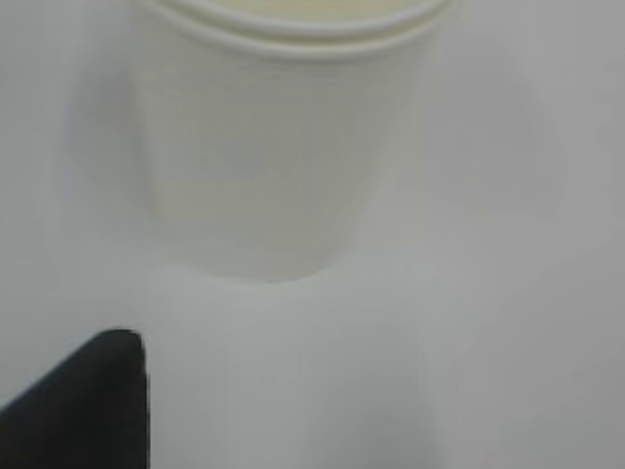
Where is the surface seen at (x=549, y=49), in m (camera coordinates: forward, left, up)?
(0.300, -0.082, 0.064)

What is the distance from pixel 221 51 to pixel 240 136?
2.4 cm

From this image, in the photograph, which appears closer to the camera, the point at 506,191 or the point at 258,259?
the point at 258,259

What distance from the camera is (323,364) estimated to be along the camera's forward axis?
212mm

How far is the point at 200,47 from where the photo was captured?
0.160 metres

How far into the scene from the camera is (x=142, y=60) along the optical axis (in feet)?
0.592

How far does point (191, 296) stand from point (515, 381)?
0.081m

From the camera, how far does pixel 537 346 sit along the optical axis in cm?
22.1

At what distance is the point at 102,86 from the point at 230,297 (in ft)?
0.275

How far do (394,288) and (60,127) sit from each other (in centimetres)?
10.3

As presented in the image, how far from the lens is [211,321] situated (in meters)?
0.217

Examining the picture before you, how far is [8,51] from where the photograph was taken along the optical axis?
270 mm

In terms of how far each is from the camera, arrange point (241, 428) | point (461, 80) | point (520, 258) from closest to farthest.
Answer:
point (241, 428) → point (520, 258) → point (461, 80)

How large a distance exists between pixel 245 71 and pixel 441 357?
0.301 ft

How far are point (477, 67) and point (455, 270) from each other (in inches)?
3.42

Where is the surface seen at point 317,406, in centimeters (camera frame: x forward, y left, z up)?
(20.5, -0.1, -3.9)

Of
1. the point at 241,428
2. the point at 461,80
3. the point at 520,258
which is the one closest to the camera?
the point at 241,428

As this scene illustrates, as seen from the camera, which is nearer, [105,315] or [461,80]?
[105,315]

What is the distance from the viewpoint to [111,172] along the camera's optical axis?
0.244m

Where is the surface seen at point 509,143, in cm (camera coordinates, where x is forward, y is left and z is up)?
(26.7, -6.0, 2.8)

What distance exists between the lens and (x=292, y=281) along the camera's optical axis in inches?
8.91

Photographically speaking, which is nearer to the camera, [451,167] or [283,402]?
[283,402]

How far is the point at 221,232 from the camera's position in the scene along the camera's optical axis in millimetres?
210
